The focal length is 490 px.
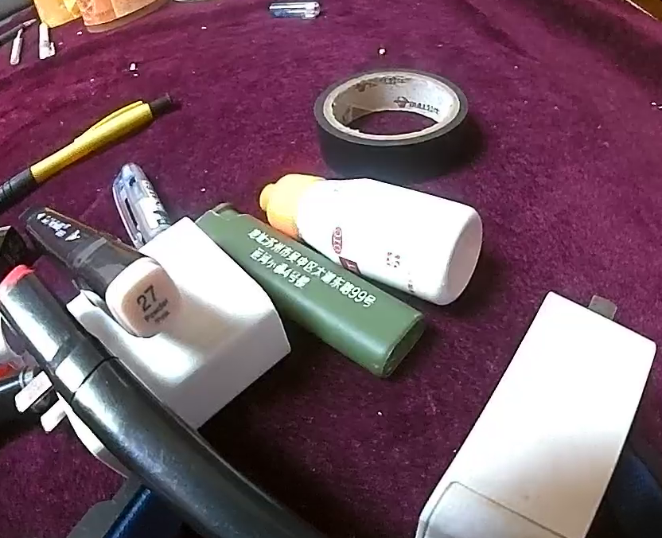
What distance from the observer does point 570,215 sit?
149mm

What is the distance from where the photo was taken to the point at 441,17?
264mm

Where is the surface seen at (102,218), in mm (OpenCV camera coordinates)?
(-90, -21, 178)

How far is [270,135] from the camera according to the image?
0.643 feet

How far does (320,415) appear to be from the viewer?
0.116 m

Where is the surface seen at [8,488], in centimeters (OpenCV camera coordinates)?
(-9.7, 6.0, 11.0)

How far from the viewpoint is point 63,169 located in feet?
0.681

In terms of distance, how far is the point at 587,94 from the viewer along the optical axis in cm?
19.9

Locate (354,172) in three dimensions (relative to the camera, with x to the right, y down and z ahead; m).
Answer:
(0.008, -0.033, 0.167)

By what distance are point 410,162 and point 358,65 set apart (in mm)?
97

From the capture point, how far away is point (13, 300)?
89 mm

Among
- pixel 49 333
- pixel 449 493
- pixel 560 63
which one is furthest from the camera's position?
pixel 560 63

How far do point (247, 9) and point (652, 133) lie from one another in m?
0.263

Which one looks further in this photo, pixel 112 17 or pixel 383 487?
pixel 112 17

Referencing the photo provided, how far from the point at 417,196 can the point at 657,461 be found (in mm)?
85

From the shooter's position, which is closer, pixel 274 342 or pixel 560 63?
pixel 274 342

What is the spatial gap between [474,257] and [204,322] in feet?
0.227

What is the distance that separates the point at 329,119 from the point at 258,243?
57mm

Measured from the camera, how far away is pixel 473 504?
0.059m

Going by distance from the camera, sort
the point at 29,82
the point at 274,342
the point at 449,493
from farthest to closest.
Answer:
1. the point at 29,82
2. the point at 274,342
3. the point at 449,493

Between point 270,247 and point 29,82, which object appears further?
point 29,82

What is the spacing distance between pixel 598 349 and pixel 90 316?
0.351 ft

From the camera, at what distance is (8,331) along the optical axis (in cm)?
11.2
